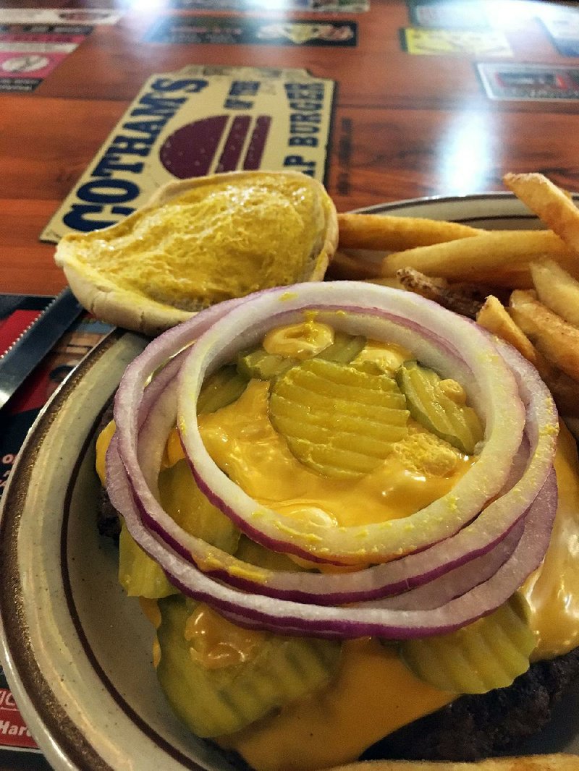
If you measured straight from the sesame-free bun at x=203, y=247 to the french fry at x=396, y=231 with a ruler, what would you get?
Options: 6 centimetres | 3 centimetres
6 centimetres

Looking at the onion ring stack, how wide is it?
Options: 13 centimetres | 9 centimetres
9 centimetres

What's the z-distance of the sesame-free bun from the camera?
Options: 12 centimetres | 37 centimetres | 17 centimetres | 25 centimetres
25 centimetres

